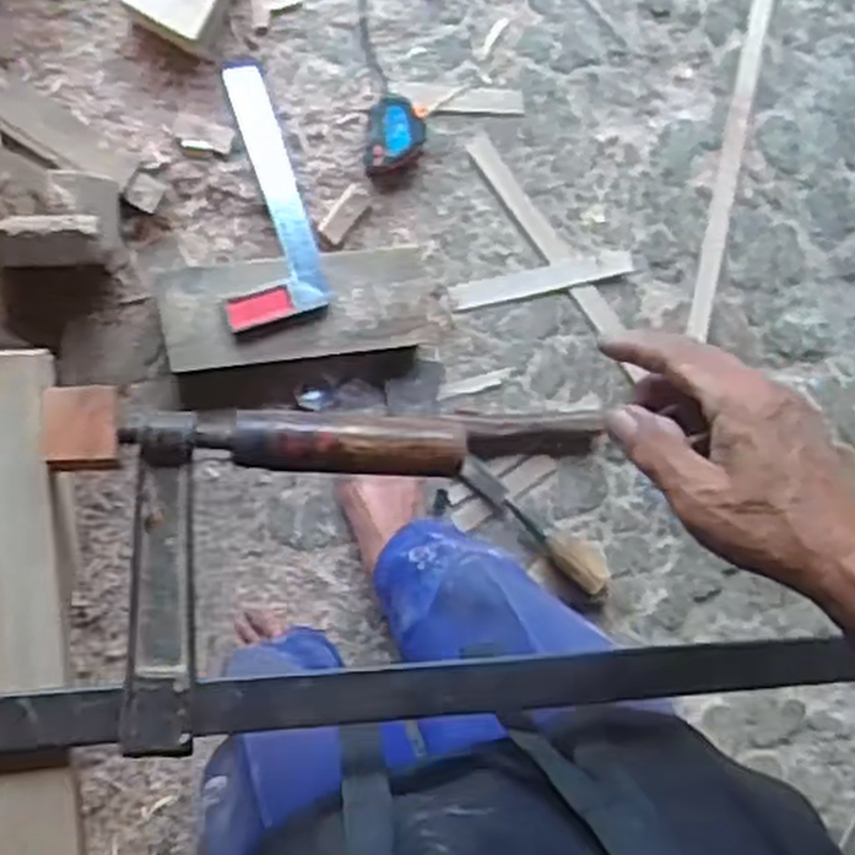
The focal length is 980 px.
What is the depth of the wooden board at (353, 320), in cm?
117.6
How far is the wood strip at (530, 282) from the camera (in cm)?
123.7
